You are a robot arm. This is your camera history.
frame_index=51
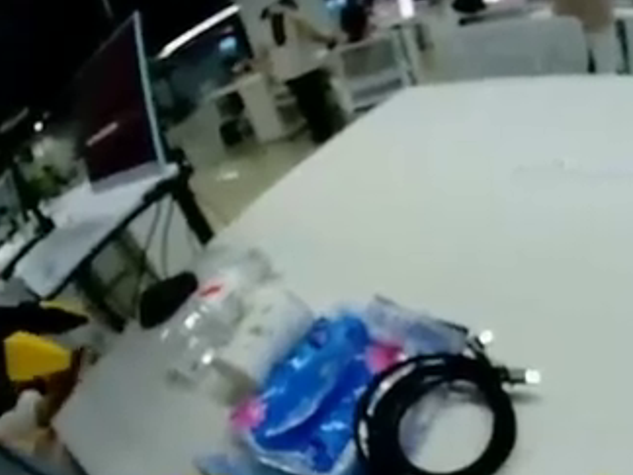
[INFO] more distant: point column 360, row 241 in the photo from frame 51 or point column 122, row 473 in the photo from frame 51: point column 360, row 241 in the photo from frame 51
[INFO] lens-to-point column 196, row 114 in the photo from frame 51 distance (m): 4.487
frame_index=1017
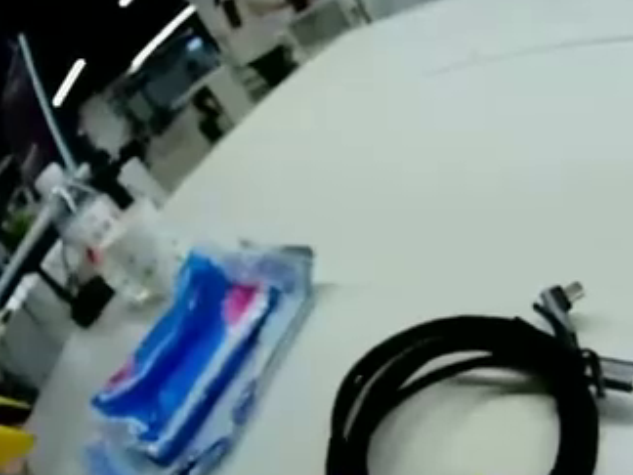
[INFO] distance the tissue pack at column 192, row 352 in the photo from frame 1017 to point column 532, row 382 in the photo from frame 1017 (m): 0.200
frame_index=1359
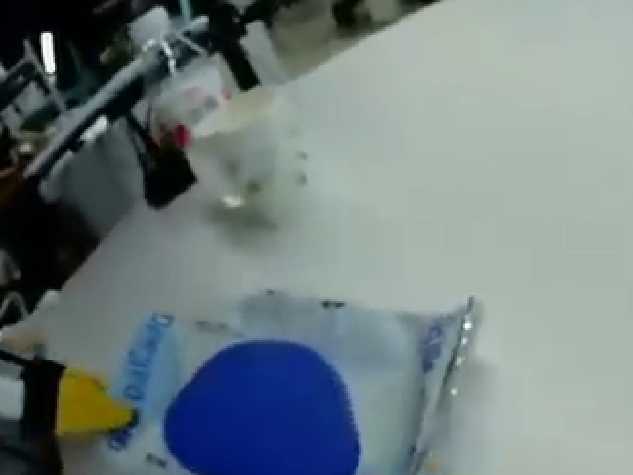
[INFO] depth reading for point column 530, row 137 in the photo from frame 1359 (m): 0.243
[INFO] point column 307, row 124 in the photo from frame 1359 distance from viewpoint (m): 0.418
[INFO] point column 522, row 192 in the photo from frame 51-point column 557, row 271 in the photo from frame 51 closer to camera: point column 557, row 271 in the photo from frame 51
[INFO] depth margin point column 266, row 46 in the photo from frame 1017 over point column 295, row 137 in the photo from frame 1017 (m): 2.587
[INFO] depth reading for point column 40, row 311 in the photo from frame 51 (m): 0.300
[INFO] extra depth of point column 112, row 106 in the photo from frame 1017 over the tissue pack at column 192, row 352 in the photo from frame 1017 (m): 3.909
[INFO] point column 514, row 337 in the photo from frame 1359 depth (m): 0.149
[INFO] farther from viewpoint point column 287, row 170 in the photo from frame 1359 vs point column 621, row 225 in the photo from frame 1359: point column 287, row 170 in the photo from frame 1359
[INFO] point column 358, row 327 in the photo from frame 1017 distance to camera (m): 0.209
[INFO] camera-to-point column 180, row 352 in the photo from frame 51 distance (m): 0.446
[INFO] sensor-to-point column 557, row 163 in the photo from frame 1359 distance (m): 0.213
